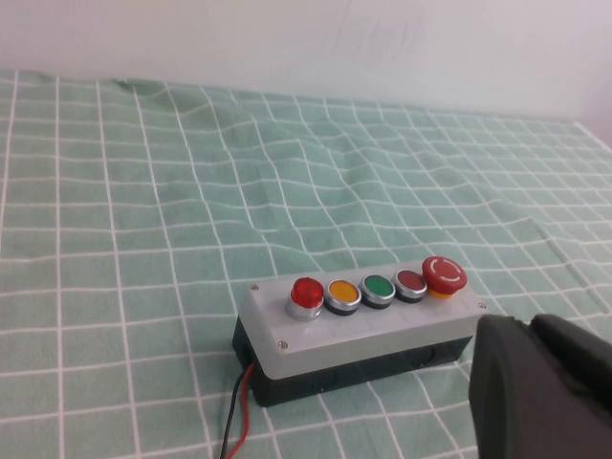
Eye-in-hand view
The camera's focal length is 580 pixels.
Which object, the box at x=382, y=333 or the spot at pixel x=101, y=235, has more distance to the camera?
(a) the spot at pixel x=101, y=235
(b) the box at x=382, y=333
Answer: a
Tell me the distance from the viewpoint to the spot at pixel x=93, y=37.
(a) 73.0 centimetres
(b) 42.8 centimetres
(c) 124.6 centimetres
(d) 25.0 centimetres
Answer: a
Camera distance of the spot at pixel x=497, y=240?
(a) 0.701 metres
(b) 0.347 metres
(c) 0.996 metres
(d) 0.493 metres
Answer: a
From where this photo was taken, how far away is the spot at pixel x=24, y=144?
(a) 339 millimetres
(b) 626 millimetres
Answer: b
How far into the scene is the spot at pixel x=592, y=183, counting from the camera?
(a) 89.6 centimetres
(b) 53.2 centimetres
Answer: a
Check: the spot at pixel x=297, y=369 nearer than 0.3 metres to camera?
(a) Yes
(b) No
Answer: b
